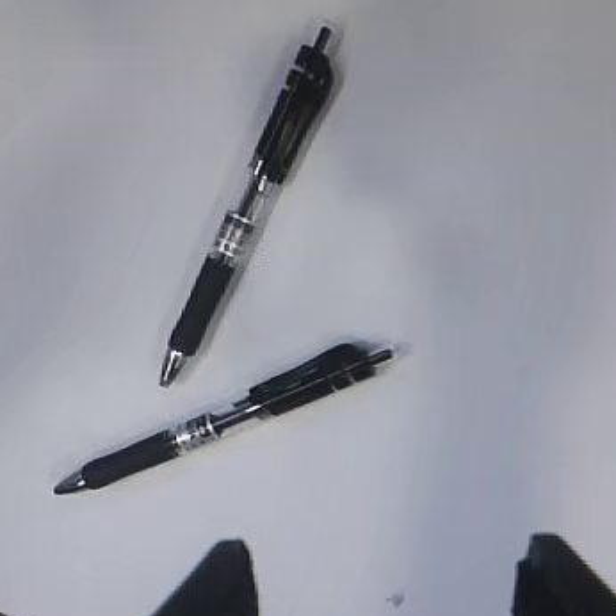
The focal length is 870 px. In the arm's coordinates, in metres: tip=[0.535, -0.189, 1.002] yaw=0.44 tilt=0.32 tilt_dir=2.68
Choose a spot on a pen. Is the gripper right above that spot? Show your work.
Pen: at (307, 84)
Going straight down, the gripper lands at: (484, 351)
Offset right in the picture: about -0.066 m
Offset up in the picture: about 0.096 m
Picture right, in the arm's axes = (cos(yaw), sin(yaw)) = (cos(0.44), sin(0.44)) = (0.905, 0.426)
Picture up, in the arm's axes = (-sin(yaw), cos(yaw)) = (-0.426, 0.905)
Move = offset right * picture right + offset up * picture up = -0.066 * (0.905, 0.426) + 0.096 * (-0.426, 0.905) = (-0.101, 0.059) m
Goal = tip + move = (0.535, -0.189) + (-0.101, 0.059) = (0.434, -0.130) m
Distance to move = sqrt((-0.101)^2 + 0.059^2) = 0.117 m
Lined up (within 0.02 m)? 0.117 >= 0.02, so no
